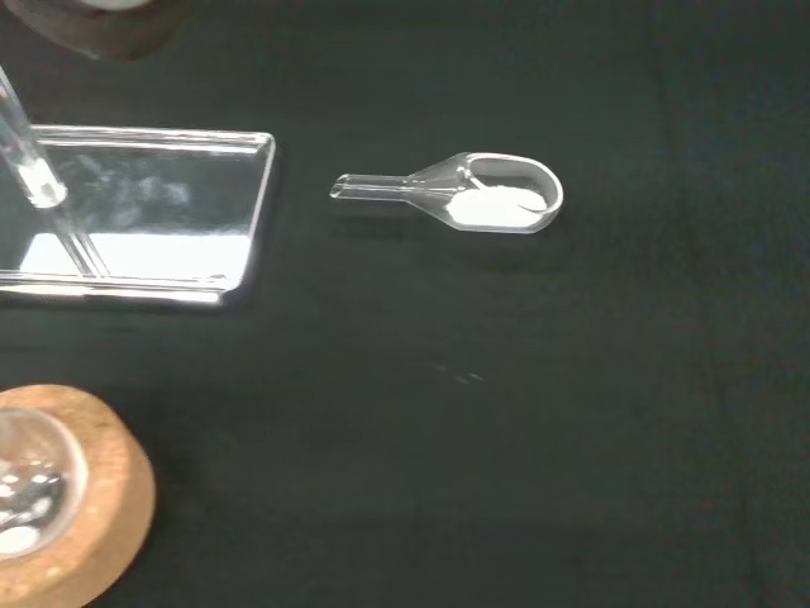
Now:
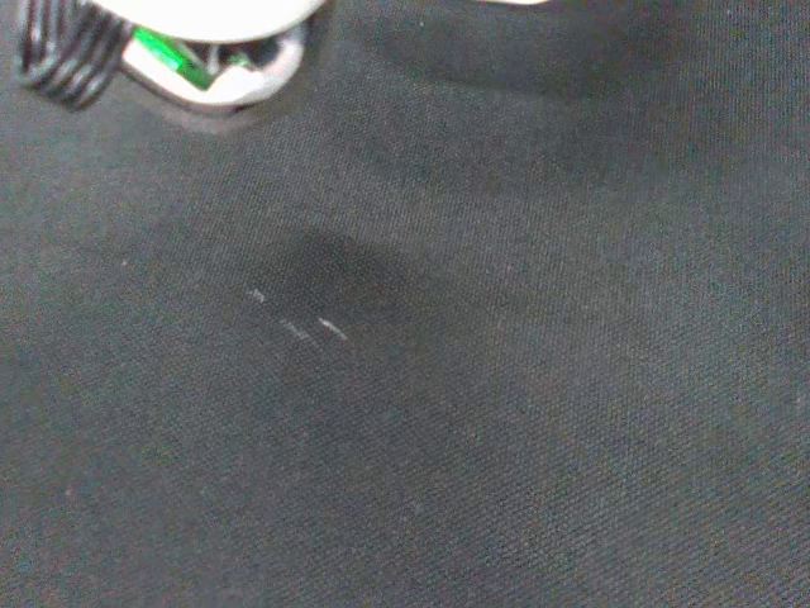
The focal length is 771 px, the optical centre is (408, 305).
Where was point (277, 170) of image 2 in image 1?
[438, 311]
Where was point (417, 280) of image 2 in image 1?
[509, 351]
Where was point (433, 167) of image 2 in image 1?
[505, 303]
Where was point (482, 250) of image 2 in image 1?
[534, 335]
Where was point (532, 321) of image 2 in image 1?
[560, 362]
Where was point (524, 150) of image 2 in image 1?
[542, 291]
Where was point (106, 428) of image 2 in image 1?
[398, 424]
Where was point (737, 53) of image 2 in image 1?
[625, 240]
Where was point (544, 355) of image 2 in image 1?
[568, 374]
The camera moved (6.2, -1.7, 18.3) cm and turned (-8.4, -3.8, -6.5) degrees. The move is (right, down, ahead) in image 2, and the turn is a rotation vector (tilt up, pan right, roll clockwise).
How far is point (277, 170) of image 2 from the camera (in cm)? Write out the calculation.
Same point in image 1: (438, 311)
Lens distortion: small
Without the rotation = (438, 311) rotated by (8.4, 3.8, 6.5) degrees = (496, 204)
Shift in x = 496 − 277 = 219 px
Pixels from centre = 496 − 408 = 88 px
Depth = (focal length × move right − pixels from centre × move ahead) / shift = (771 × 6.2 − 88 × 18.3) / 219 = (4780.2 − 1610.4) / 219 = 3169.8 / 219 = 14.5 cm
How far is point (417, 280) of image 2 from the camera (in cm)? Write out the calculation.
Same point in image 1: (509, 351)
Lens distortion: small
Without the rotation = (509, 351) rotated by (8.4, 3.8, 6.5) degrees = (562, 252)
Shift in x = 562 − 417 = 145 px
Pixels from centre = 562 − 408 = 154 px
Depth = (focal length × move right − pixels from centre × move ahead) / shift = (771 × 6.2 − 154 × 18.3) / 145 = (4780.2 − 2818.2) / 145 = 1962 / 145 = 13.5 cm
